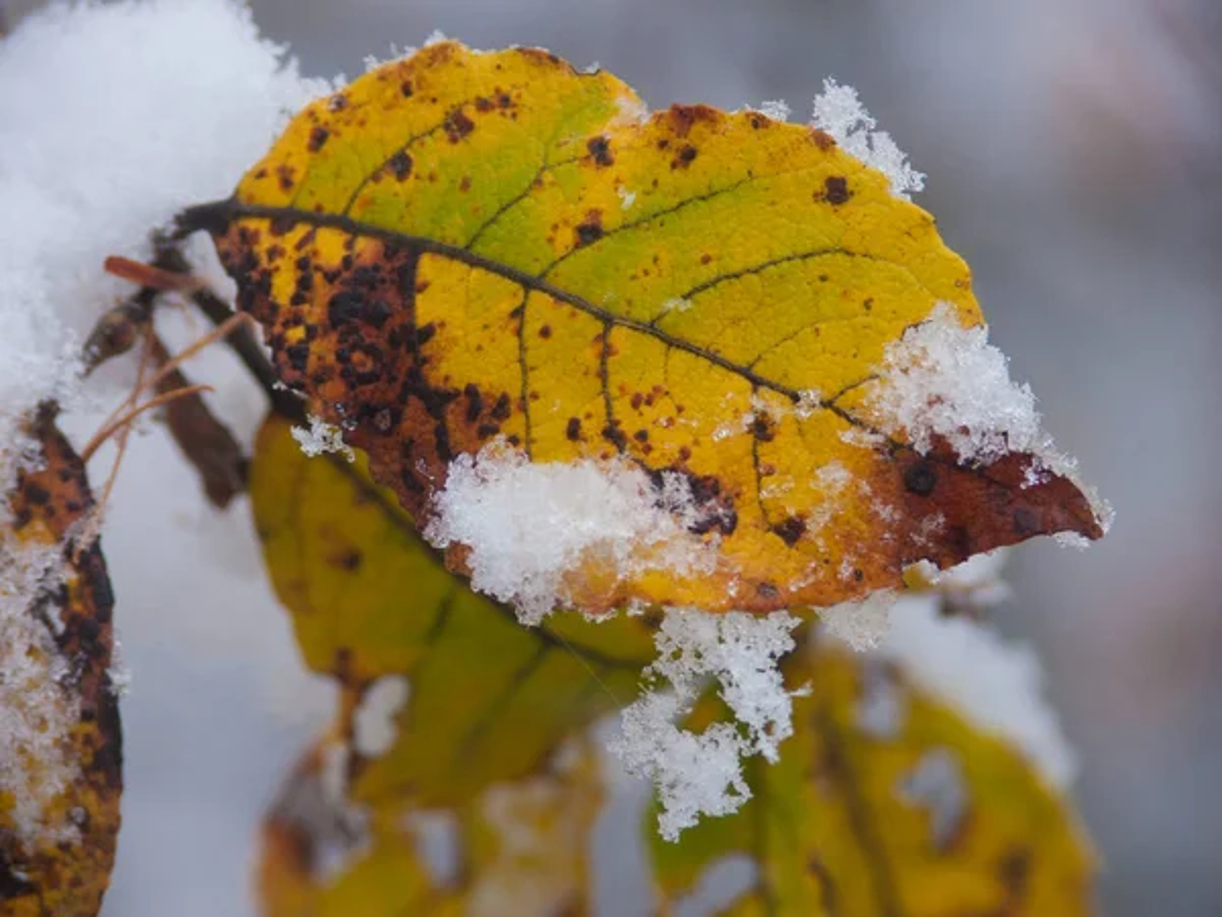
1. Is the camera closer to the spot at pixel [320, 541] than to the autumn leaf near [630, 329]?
No.
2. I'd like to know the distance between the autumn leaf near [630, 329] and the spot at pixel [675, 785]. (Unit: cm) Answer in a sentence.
The spot at pixel [675, 785] lies at a distance from the autumn leaf near [630, 329] of about 3.2 cm.
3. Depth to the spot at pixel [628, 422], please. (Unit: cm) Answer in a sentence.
Measured from the camera, the spot at pixel [628, 422] is 10.6 cm away.
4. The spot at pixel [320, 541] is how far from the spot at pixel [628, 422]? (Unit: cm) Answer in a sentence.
In the real scene, the spot at pixel [628, 422] and the spot at pixel [320, 541] are separated by 4.1 cm, point to point.
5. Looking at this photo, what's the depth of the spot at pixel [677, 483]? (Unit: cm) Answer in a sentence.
The range from the camera to the spot at pixel [677, 483] is 10.5 cm.
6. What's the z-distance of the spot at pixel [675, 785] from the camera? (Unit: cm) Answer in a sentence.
The spot at pixel [675, 785] lies at roughly 11.3 cm from the camera.
